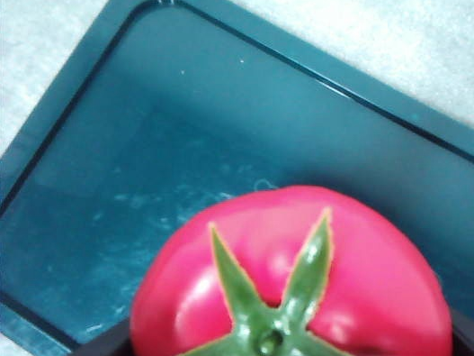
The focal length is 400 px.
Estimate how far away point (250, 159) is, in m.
0.164
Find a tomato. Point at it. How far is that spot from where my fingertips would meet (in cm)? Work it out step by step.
Where the fingertips would meet: at (297, 310), depth ≈ 12.3 cm
Tomato: at (380, 310), depth ≈ 8.5 cm
Forward = object depth − fingertip depth = 8.5 − 12.3 = -3.8 cm
Right of the fingertips ≈ 1.7 cm
Down from the fingertips ≈ -0.9 cm
Straight-line distance = √(forward² + right² + down²) = √((-3.8)² + 1.7² + (-0.9)²) = 4.3 cm
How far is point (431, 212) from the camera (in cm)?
15.7
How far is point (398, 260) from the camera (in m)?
0.090
